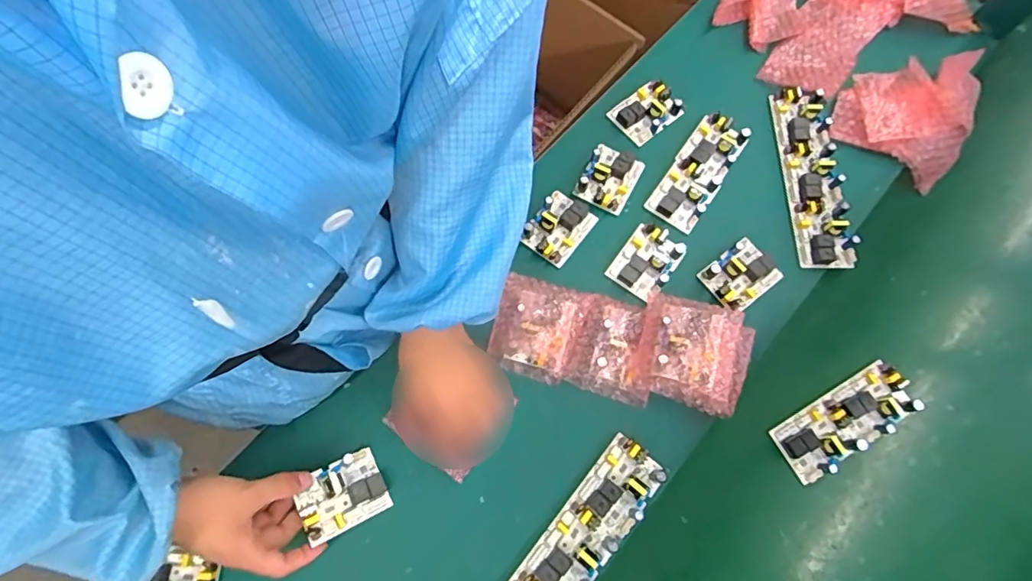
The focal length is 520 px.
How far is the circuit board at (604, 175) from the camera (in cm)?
62.7
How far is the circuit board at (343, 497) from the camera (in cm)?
49.6
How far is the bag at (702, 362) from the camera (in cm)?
53.5
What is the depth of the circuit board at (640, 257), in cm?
59.4
